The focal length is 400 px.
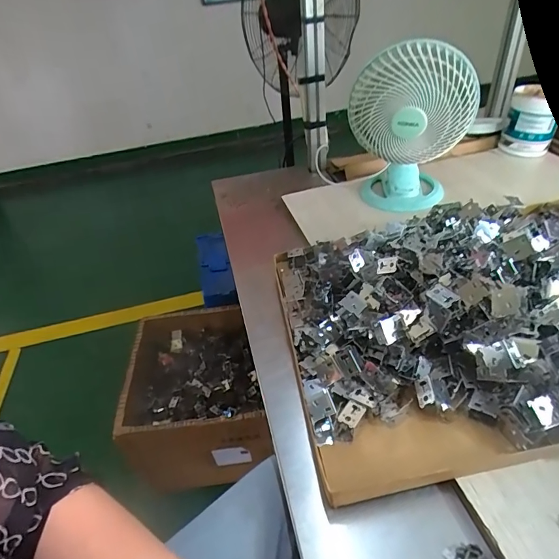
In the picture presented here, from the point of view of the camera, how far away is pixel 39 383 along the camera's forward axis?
1855mm

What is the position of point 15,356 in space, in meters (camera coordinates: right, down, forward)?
(-1.170, 0.344, 1.798)

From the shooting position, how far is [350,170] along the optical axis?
1099mm

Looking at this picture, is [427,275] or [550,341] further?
[427,275]

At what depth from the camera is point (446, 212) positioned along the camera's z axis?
2.320ft

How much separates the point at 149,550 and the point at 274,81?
7.276ft

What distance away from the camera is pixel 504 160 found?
43.63 inches

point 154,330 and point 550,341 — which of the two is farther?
point 154,330

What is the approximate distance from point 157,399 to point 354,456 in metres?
0.866

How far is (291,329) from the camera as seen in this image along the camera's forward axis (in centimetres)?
60.1

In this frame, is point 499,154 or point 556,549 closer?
point 556,549

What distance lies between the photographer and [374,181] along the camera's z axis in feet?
3.326

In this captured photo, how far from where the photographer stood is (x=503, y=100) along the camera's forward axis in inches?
49.59

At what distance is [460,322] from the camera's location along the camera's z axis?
476 millimetres

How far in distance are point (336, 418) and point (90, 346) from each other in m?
1.663

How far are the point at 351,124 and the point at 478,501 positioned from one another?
0.680m

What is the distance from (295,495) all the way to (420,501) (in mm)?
140

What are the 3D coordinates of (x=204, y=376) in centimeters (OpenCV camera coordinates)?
(-23.6, 30.3, 126.6)

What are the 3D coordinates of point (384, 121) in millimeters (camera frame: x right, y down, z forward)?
(201, -303, 775)

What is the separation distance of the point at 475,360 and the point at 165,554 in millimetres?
377

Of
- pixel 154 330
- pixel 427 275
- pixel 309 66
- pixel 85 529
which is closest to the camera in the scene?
pixel 85 529

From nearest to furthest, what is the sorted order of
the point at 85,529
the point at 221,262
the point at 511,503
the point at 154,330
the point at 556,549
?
1. the point at 85,529
2. the point at 556,549
3. the point at 511,503
4. the point at 154,330
5. the point at 221,262

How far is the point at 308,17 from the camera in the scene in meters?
1.039
